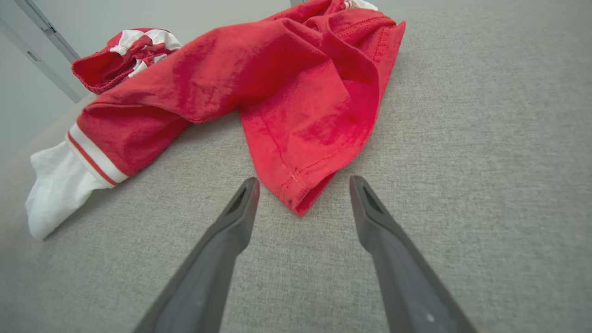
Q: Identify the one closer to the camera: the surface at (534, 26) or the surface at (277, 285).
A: the surface at (277, 285)
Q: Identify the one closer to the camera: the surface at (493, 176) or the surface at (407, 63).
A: the surface at (493, 176)
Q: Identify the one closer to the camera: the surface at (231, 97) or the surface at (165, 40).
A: the surface at (231, 97)
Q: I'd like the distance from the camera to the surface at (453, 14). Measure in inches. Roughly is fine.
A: 10 inches
